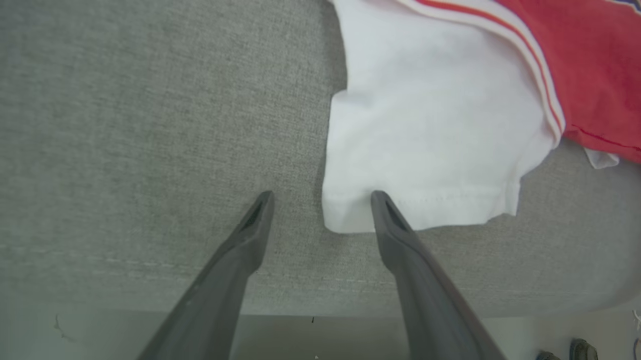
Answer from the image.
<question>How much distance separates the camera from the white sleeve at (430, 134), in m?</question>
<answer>It's 0.112 m away.</answer>
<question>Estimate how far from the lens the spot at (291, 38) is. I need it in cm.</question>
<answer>Looks like 9.6 cm.</answer>
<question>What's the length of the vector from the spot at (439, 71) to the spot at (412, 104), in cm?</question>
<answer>About 2.0 cm.</answer>
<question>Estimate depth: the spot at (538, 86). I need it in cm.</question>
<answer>Estimated at 11.7 cm.</answer>
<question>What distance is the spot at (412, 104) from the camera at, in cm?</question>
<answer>Roughly 10.8 cm from the viewpoint.</answer>
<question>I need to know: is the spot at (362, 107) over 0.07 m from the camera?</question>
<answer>Yes.</answer>
